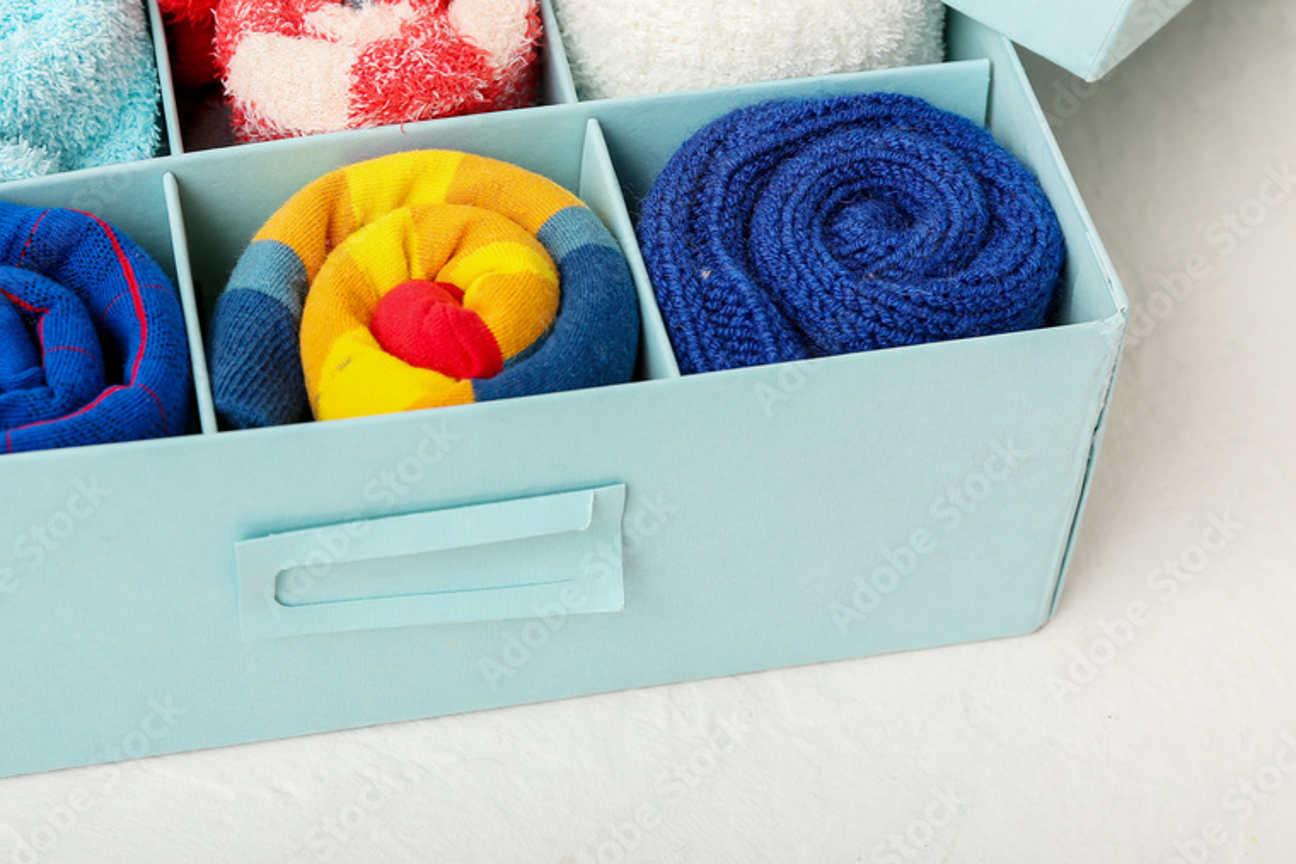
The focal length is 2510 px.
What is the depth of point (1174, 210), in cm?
59.3
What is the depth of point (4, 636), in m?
0.476
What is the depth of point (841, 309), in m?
0.492
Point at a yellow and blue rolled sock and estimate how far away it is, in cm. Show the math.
Position in the image: (422, 293)
Edges: (214, 324), (626, 266)
Apparent size = √((626 - 214)² + (324 - 266)²) = 416 px
Physical size ≈ 8.2 cm
Depth = focal length × physical size / apparent size = 2510 × 8.2 / 416 = 49.5 cm
